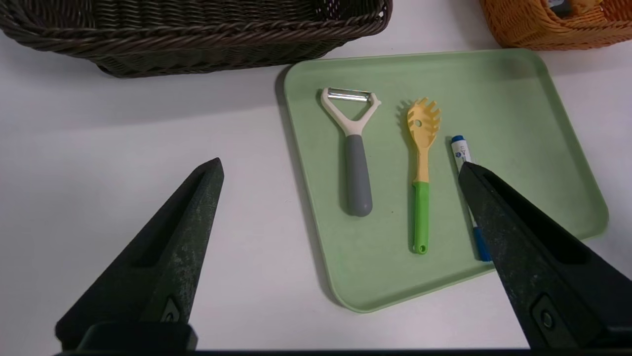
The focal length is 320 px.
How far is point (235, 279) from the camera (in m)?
0.288
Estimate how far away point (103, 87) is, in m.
0.305
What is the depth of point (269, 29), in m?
0.254
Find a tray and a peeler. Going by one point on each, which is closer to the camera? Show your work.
Tray: at (543, 149), depth ~ 41.9 cm
Peeler: at (356, 163), depth ~ 32.6 cm
Compare the depths: 32.6 < 41.9
Closer: peeler
